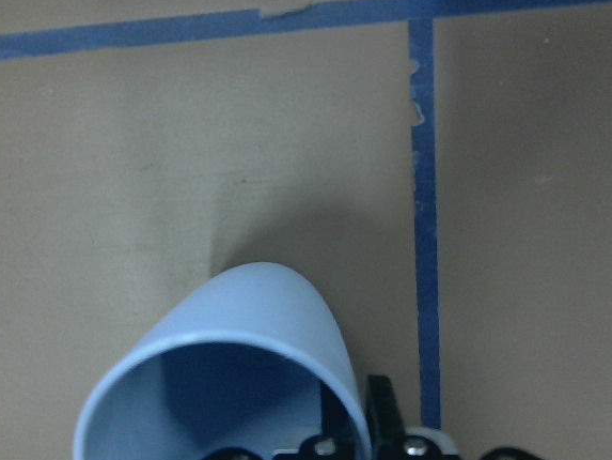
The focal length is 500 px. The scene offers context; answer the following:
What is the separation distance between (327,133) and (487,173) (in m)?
0.07

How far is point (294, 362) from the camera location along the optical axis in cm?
23.9

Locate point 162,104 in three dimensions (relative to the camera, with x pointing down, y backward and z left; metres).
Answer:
(-0.054, -0.213, 0.061)

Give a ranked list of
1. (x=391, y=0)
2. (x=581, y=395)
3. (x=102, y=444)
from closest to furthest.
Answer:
(x=102, y=444), (x=391, y=0), (x=581, y=395)

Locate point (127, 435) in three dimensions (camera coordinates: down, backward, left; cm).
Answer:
(6.8, -16.4, 5.9)

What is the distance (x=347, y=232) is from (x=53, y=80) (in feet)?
0.47

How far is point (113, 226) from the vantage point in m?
0.23

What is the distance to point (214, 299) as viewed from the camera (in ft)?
0.56

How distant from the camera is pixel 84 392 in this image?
253 mm

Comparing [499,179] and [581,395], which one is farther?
[581,395]

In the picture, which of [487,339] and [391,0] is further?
[487,339]

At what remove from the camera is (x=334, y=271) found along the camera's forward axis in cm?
22.8

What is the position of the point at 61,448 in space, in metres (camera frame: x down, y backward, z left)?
(0.115, -0.262, 0.128)

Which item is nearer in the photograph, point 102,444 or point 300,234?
point 102,444

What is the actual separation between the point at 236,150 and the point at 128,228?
0.204 ft

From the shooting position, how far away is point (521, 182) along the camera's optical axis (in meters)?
0.21

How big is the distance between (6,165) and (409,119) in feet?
0.59

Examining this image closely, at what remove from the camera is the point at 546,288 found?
0.737 ft

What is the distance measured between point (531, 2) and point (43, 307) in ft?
0.84

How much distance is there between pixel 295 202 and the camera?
0.22m

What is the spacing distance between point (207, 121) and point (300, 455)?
147 mm

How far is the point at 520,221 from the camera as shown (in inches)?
8.55

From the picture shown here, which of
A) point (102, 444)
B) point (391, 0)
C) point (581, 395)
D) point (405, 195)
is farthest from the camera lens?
point (581, 395)
